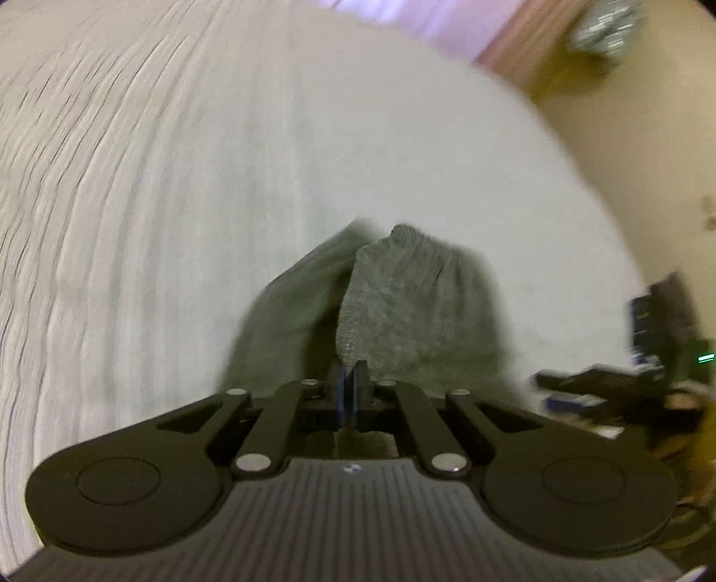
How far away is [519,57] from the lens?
127.4cm

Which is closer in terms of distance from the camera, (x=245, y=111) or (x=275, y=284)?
(x=275, y=284)

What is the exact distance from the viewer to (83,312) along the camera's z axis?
156 mm

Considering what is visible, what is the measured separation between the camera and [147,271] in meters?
0.189

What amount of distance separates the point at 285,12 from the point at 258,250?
68.0cm

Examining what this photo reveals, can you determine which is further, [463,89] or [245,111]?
[463,89]

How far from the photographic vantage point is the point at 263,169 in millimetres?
279

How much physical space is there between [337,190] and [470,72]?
1.005 m

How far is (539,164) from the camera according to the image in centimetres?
72.5

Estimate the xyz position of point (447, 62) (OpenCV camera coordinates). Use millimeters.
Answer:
(302, -746, 854)

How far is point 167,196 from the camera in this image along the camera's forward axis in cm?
22.0

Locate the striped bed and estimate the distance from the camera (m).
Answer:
(156, 200), 0.214 m

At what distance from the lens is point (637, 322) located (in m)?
0.520

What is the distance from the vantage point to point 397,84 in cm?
53.4

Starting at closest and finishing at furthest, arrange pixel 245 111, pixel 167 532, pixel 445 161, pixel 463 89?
pixel 167 532 → pixel 245 111 → pixel 445 161 → pixel 463 89

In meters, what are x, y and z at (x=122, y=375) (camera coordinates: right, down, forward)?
(-0.132, 0.047, 0.154)

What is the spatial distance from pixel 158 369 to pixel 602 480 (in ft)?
0.668

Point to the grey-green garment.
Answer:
(394,305)

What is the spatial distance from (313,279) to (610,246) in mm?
940
